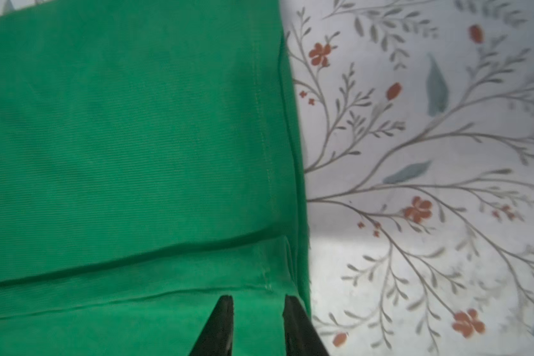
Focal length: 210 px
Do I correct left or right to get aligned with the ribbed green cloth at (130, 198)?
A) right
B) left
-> B
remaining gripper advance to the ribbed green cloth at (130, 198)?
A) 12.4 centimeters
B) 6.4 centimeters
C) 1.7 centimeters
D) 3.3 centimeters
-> B
